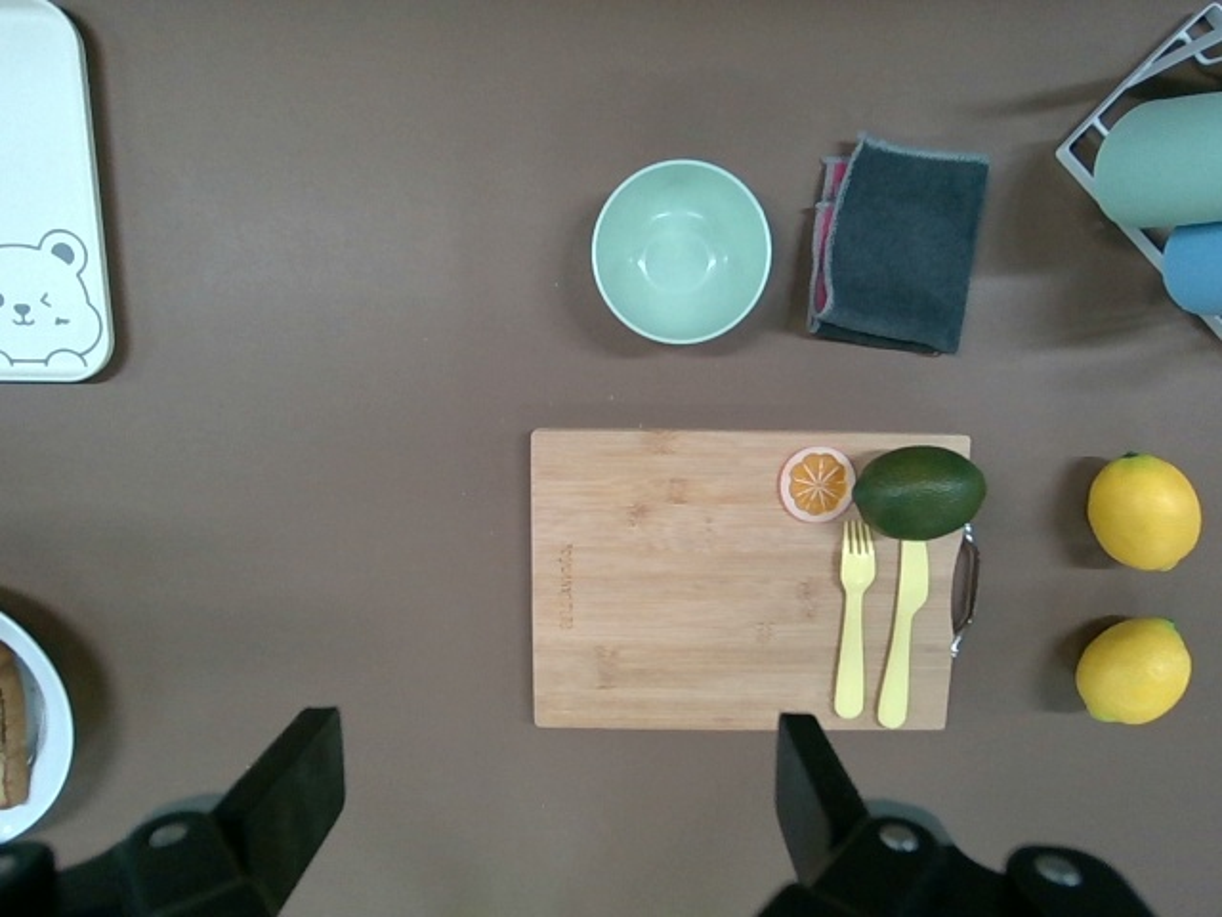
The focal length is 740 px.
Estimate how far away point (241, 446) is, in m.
0.572
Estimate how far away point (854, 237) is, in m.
0.523
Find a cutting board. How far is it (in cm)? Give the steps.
Location: (667, 574)
Endpoints: (745, 730), (749, 432)
Size in the image = √((749 − 745)² + (730 − 432)²) = 298 px
True size ≈ 23.9 cm
Depth = focal length × true size / size in the image = 740 × 23.9 / 298 = 59.3 cm
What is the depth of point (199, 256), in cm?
55.1
